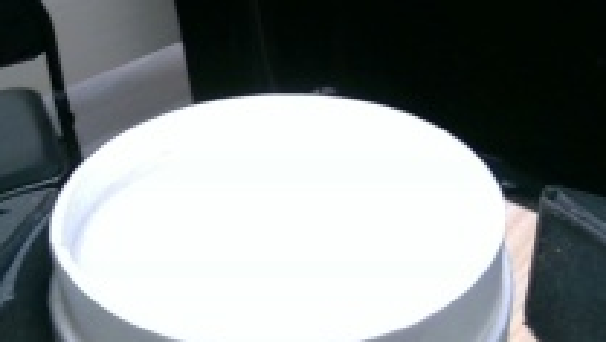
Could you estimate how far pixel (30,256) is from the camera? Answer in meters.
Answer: 0.082 m.
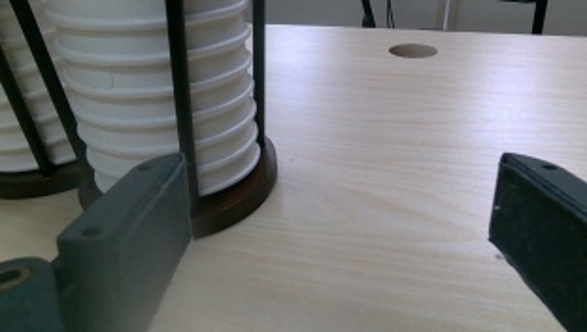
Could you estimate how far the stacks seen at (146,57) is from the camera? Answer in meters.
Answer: 0.159 m.
